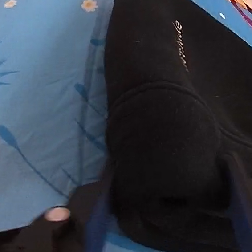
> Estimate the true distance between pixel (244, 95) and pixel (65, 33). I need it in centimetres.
15.5 centimetres
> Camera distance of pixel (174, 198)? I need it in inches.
4.7 inches
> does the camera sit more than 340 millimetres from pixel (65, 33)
No
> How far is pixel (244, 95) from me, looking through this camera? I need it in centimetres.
21.5 centimetres
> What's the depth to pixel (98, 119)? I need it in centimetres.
17.6 centimetres
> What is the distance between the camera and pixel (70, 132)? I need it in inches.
6.4 inches
